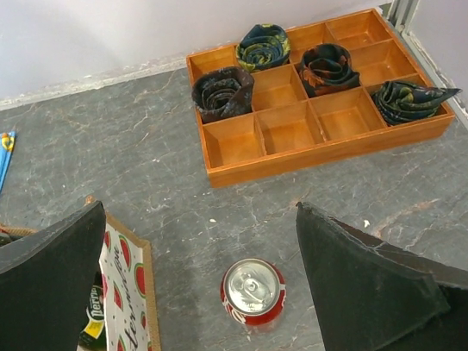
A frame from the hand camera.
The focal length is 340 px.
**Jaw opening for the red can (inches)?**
2.4in.

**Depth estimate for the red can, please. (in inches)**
12.5in.

